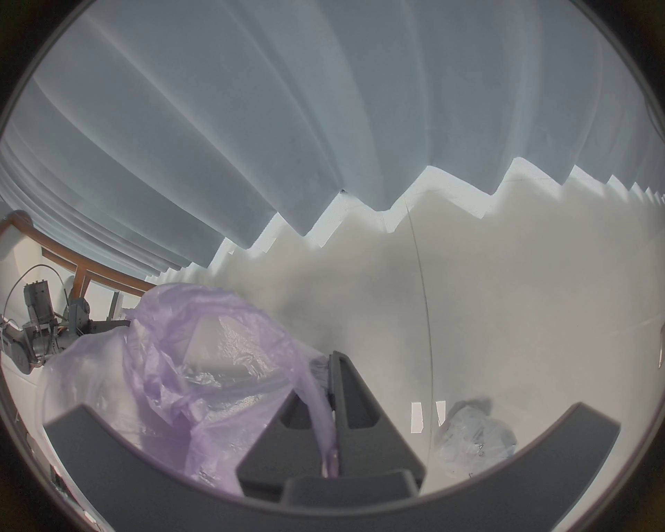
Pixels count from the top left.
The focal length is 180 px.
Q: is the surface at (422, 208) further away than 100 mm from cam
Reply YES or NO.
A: YES.
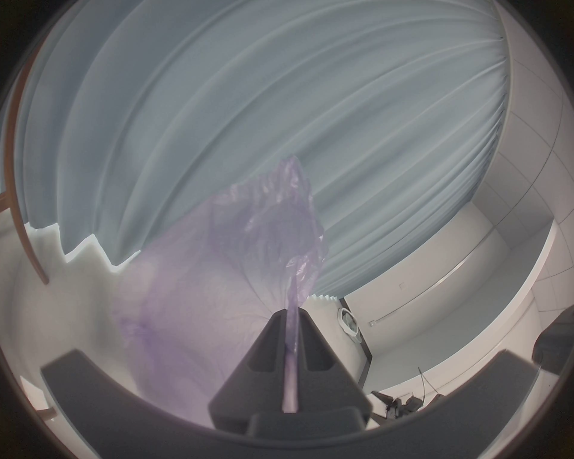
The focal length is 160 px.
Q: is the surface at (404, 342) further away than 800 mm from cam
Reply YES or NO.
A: YES.
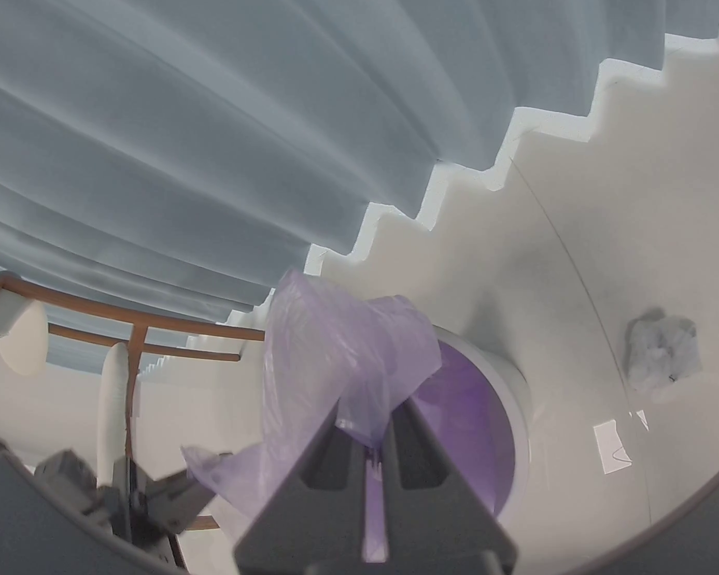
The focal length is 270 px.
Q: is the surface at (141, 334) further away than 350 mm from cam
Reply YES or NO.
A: YES.
